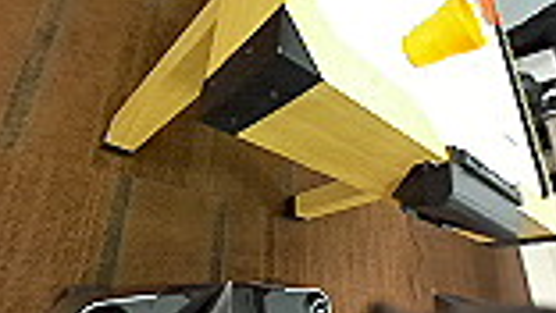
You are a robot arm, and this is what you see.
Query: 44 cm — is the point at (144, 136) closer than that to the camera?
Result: nope
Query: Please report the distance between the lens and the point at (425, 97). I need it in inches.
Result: Close to 18.3 in.
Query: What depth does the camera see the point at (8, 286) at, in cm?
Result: It's about 71.2 cm away.
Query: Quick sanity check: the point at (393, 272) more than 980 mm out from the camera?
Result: yep
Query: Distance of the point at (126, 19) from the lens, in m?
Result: Depth: 1.091 m.
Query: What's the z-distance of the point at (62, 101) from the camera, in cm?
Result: It's 88.6 cm away.
